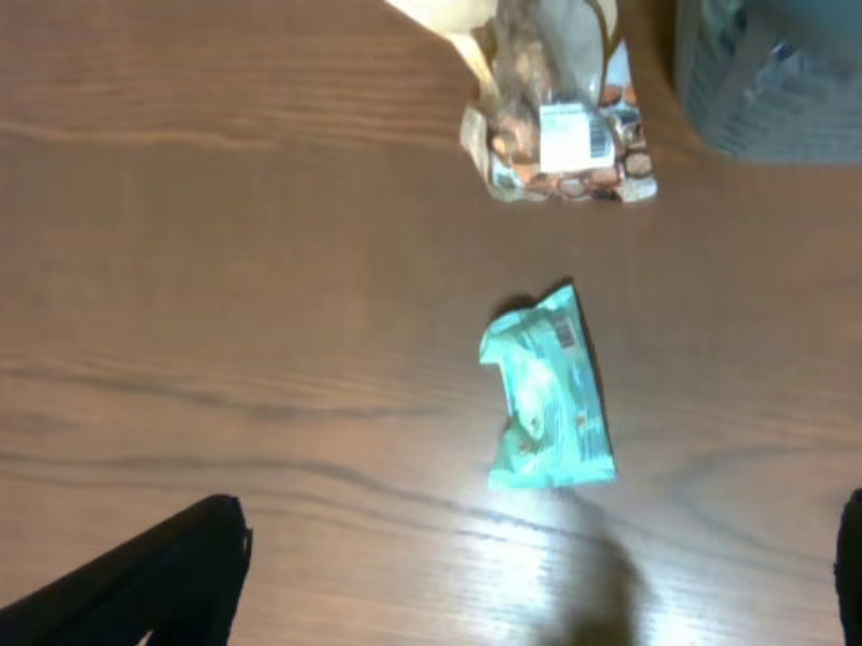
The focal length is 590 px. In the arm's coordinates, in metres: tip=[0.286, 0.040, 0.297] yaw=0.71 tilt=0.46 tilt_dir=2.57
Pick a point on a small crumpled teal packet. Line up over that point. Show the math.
Small crumpled teal packet: pixel (546, 384)
Where the gripper would land: (552, 371)
Offset right in the image ≈ -0.004 m
Offset up in the image ≈ -0.009 m
Image right, in the arm's axes = (cos(yaw), sin(yaw)) = (cos(0.71), sin(0.71)) = (0.758, 0.652)
Image up, in the arm's axes = (-sin(yaw), cos(yaw)) = (-0.652, 0.758)
Move = offset right * image right + offset up * image up = -0.004 * (0.758, 0.652) + (-0.009) * (-0.652, 0.758) = (0.003, -0.009) m
New position = tip + move = (0.286, 0.040) + (0.003, -0.009) = (0.289, 0.031) m
Length of the move = sqrt(0.003^2 + (-0.009)^2) = 0.009 m
Lined up already (within 0.02 m)? 0.009 < 0.02, so yes
